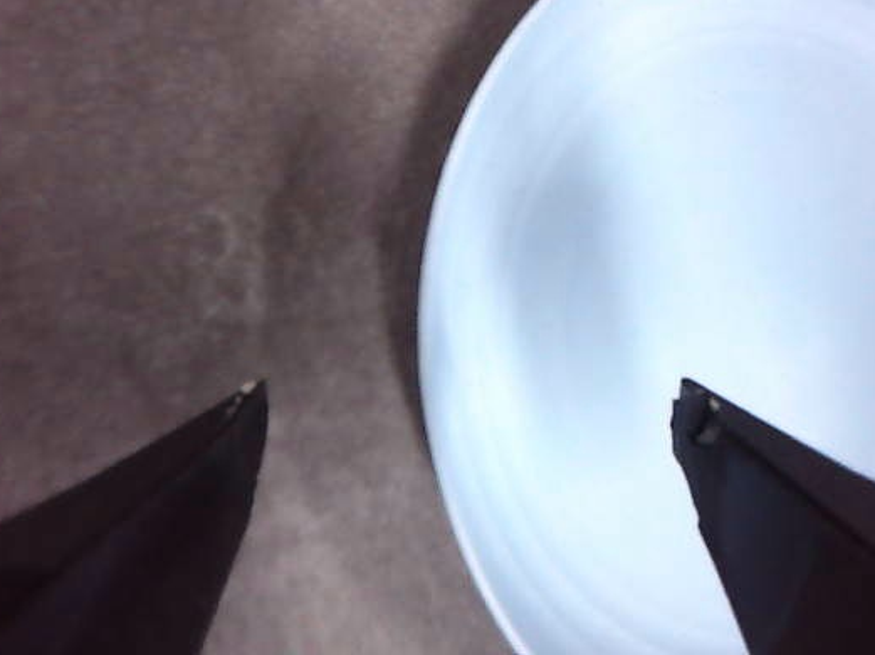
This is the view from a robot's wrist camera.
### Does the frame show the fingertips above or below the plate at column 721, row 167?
Below

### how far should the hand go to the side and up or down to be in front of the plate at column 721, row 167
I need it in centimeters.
Right: 6.0 centimeters, up: 2.5 centimeters

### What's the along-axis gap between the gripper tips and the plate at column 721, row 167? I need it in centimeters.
7.8 centimeters

